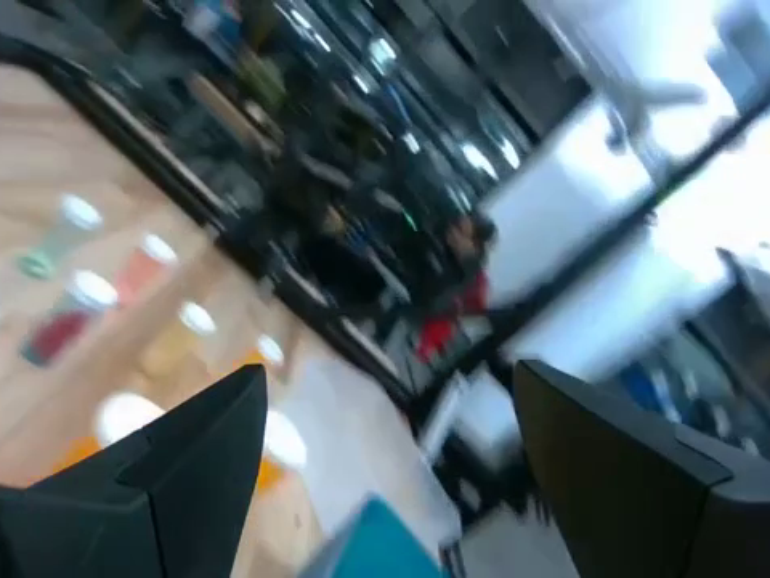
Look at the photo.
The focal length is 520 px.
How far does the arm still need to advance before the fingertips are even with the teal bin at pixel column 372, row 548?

Roughly 20.3 centimeters.

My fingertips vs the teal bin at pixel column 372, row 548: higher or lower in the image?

Higher.

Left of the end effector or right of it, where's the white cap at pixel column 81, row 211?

Left.

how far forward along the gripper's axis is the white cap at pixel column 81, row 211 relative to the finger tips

Roughly 26.7 centimeters.

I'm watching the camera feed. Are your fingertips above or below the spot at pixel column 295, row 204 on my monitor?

Below.

